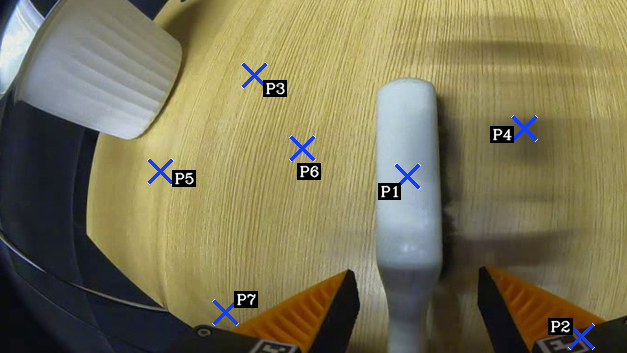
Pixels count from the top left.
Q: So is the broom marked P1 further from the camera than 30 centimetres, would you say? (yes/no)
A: no
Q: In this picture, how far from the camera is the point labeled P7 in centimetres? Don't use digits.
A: twenty-three centimetres
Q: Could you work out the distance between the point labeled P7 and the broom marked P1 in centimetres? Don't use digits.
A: twenty-one centimetres
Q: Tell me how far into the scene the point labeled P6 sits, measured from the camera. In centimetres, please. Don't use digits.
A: twenty-two centimetres
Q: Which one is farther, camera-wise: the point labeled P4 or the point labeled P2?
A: the point labeled P4
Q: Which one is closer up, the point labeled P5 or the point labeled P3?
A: the point labeled P3
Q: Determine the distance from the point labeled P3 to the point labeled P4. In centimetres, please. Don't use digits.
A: twenty-four centimetres
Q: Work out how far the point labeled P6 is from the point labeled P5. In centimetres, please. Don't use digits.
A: twenty centimetres
